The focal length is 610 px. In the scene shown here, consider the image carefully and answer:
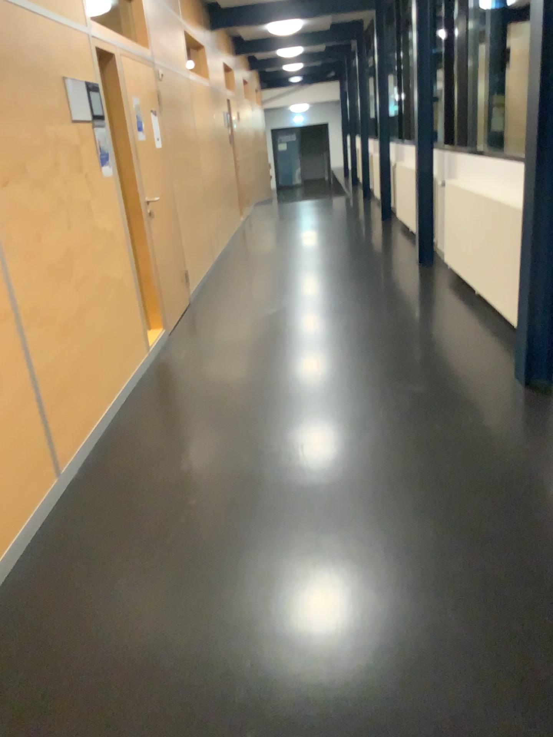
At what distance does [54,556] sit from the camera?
231 cm

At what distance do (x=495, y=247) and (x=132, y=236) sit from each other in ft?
7.96

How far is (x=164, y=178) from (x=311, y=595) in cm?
389

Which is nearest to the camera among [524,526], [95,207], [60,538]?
[524,526]

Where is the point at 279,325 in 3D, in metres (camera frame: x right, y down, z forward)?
(0.03, -0.27, 4.72)

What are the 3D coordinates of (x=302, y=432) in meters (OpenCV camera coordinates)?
(0.14, 0.36, 3.06)

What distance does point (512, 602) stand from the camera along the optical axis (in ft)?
6.12

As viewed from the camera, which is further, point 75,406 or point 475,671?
point 75,406

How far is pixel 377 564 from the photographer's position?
2090 millimetres

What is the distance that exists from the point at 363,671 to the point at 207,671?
1.44ft

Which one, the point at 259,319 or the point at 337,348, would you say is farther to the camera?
the point at 259,319

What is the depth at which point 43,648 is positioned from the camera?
188cm

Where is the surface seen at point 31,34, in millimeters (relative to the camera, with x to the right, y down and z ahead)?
(-1118, -1496, 2797)

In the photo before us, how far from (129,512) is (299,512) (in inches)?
28.0

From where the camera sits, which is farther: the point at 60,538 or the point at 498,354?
the point at 498,354

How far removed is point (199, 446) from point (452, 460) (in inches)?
47.5

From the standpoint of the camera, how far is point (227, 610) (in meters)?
1.95

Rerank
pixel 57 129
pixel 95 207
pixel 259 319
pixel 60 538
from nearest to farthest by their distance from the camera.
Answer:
pixel 60 538
pixel 57 129
pixel 95 207
pixel 259 319

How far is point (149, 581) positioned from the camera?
2.12 m

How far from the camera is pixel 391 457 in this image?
2.74 meters

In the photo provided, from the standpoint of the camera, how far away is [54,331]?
279 centimetres

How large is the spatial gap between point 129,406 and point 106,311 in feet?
1.89

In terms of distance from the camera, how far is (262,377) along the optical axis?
3791 millimetres
